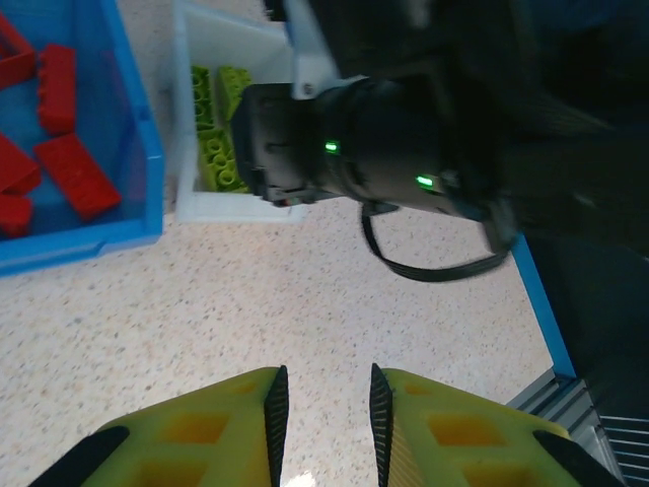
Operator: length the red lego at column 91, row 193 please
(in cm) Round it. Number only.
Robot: 7
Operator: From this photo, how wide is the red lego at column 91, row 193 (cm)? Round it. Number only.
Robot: 3
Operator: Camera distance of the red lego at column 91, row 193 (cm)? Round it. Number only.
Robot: 30
